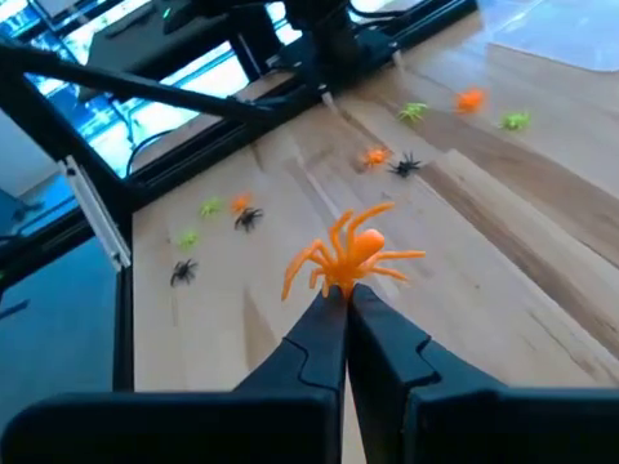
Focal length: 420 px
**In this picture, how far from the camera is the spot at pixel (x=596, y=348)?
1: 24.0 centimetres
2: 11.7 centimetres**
1

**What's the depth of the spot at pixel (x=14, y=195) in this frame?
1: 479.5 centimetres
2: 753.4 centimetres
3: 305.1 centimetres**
3

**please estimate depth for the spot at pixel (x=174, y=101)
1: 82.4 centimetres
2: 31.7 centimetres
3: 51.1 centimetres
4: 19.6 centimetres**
3

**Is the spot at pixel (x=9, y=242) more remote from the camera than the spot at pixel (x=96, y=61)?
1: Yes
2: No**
2

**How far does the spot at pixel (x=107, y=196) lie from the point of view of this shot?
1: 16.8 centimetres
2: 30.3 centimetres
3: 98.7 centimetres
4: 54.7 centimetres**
4

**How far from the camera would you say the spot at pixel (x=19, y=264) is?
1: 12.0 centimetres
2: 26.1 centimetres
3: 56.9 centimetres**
3

